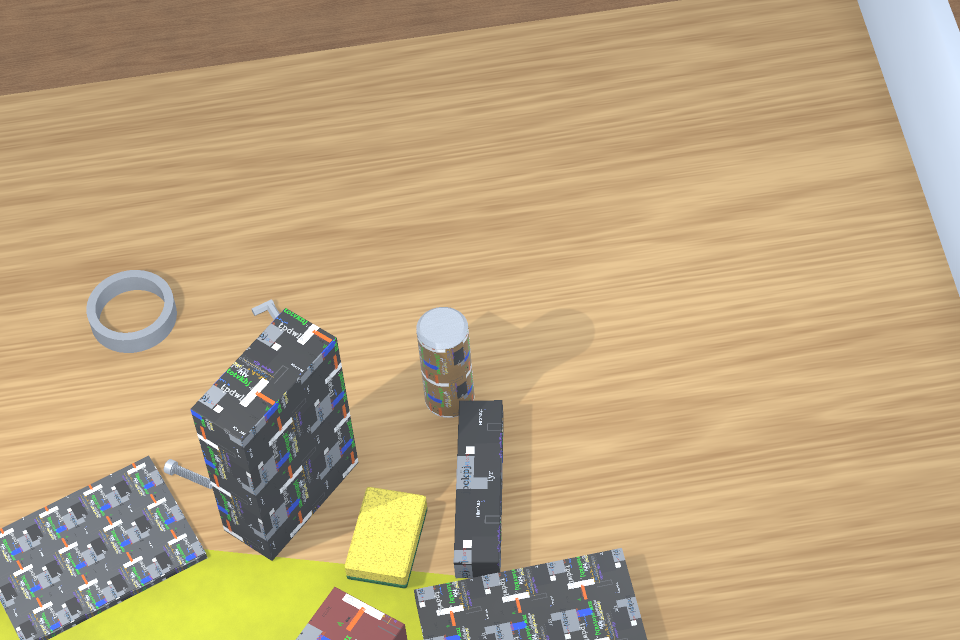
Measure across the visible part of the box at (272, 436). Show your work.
Actual size ~ 19.7 cm
Edge pixels: (216, 502), (340, 360)
Apparent size = sqrt((340 - 216)**2 + (502 - 360)**2) = 189 px
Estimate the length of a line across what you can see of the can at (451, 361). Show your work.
Actual size ~ 5.0 cm
Edge pixels: (421, 365), (470, 359)
Apparent size = sqrt((470 - 421)**2 + (365 - 359)**2) = 49 px
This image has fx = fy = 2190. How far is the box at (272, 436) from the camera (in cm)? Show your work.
Distance = focal length * actual size / apparent size = 2190 * 19.7 / 189 = 228.3 cm
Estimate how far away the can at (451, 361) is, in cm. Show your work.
Distance = focal length * actual size / apparent size = 2190 * 5.0 / 49 = 223.5 cm
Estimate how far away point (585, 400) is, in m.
2.322
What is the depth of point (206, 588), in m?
2.208
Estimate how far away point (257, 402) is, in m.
2.064
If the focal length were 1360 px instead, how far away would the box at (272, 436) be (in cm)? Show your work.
Distance = focal length * actual size / apparent size = 1360 * 19.7 / 189 = 141.8 cm
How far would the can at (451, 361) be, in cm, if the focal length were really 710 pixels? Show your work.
Distance = focal length * actual size / apparent size = 710 * 5.0 / 49 = 72.4 cm
